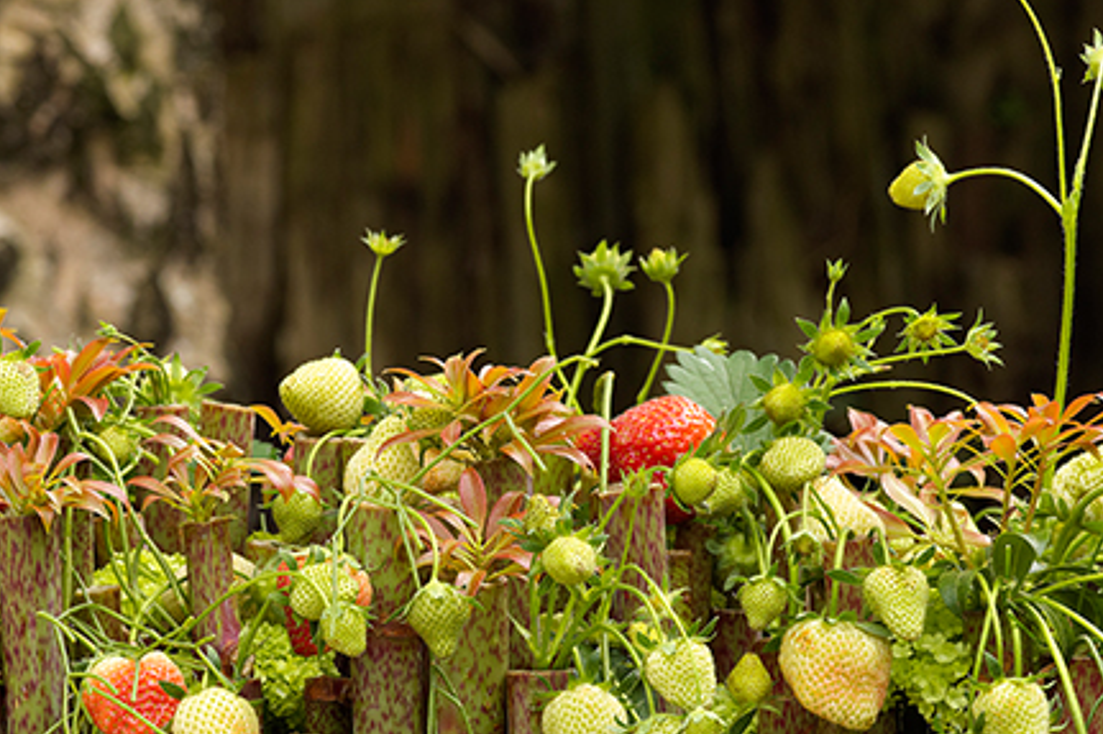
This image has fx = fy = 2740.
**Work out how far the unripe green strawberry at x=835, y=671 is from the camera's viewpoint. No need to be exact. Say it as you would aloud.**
six hundred millimetres

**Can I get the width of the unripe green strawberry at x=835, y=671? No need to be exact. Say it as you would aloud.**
twenty-two millimetres

